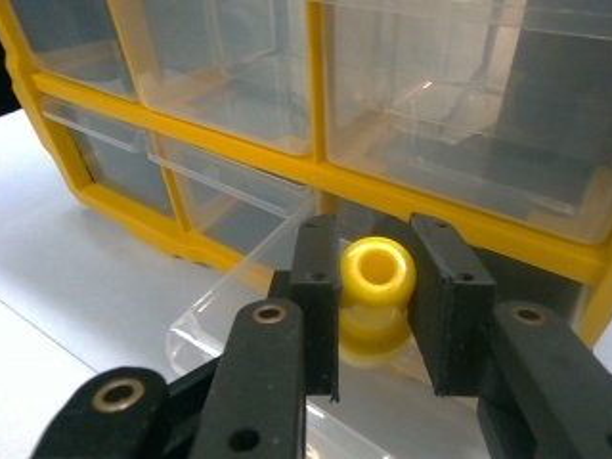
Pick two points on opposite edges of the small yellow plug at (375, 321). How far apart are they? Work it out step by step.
Real size: about 2.9 cm
Edge pixels: (374, 367), (379, 239)
Size in the image = sqrt((379 - 374)^2 + (367 - 239)^2) = 128 px
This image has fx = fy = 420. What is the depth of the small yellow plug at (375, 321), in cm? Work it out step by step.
Depth = focal length * real size / size in the image = 420 * 2.9 / 128 = 9.5 cm
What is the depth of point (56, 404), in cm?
23.3
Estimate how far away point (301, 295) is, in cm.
7.5
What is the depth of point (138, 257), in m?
0.32
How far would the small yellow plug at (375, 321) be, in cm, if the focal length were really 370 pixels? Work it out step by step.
Depth = focal length * real size / size in the image = 370 * 2.9 / 128 = 8.4 cm
